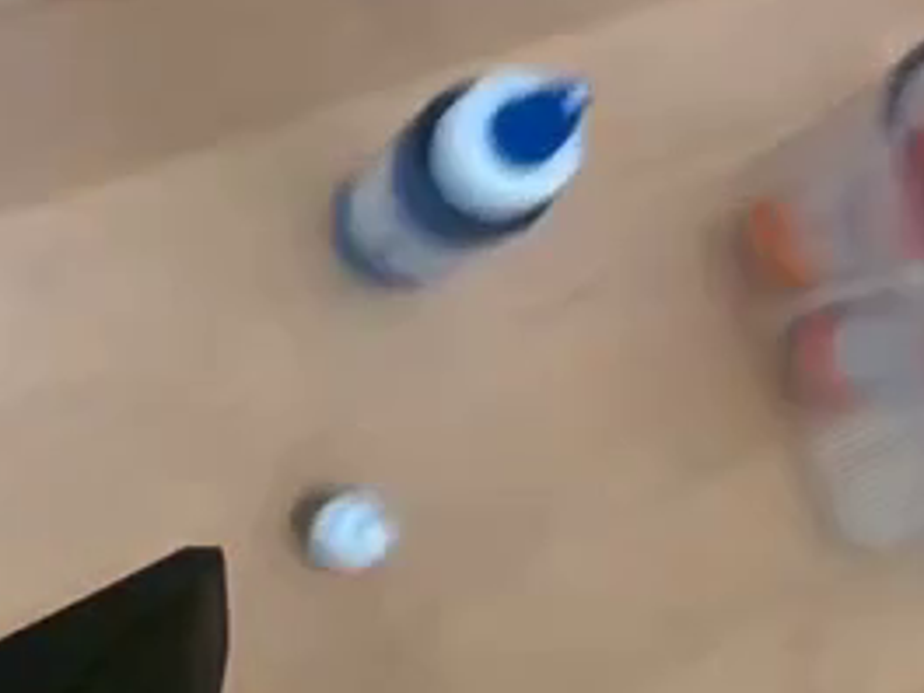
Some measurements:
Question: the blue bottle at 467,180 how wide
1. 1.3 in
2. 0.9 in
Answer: 1. 1.3 in

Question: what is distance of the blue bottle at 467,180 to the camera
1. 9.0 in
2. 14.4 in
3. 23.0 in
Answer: 1. 9.0 in

